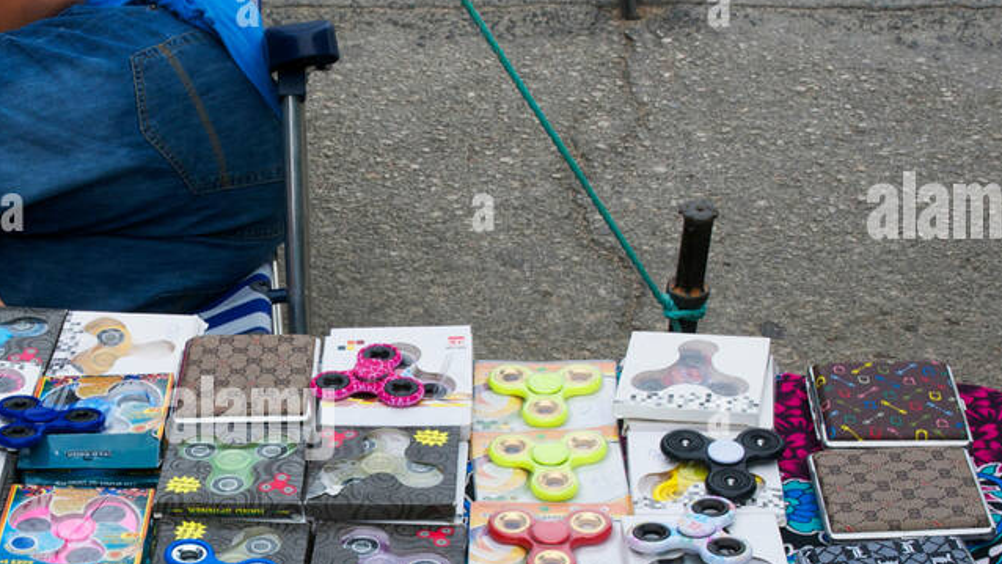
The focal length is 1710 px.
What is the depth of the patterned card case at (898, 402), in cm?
174.2
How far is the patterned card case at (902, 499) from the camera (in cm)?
161.8
